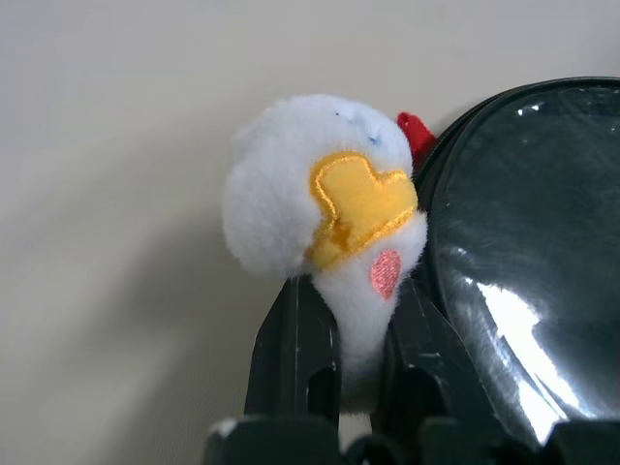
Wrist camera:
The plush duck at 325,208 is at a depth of 7 cm.
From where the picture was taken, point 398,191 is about 7 cm away.
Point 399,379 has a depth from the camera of 6 cm.
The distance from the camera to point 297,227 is 7 cm.
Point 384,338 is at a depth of 7 cm.
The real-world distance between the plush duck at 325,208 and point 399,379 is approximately 3 cm.
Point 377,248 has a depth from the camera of 7 cm.
